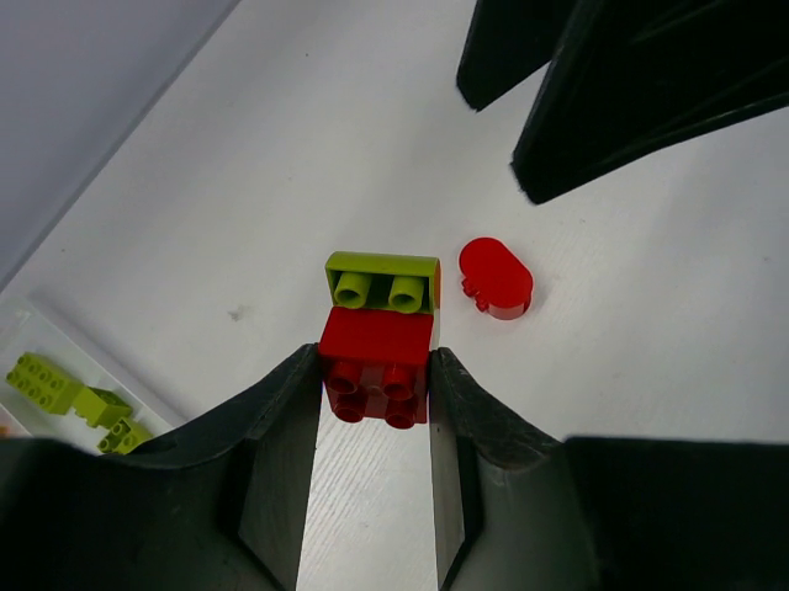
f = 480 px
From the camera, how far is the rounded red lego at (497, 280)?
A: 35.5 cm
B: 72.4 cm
A: 35.5 cm
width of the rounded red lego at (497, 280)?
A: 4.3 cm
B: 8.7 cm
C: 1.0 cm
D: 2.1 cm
A: 4.3 cm
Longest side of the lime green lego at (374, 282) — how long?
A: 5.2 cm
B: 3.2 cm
B: 3.2 cm
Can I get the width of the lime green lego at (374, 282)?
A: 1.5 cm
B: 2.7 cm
A: 1.5 cm
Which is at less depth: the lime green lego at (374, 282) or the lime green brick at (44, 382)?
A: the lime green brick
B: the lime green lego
B: the lime green lego
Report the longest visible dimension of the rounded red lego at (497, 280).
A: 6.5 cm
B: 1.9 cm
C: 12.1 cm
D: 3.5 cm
A: 6.5 cm
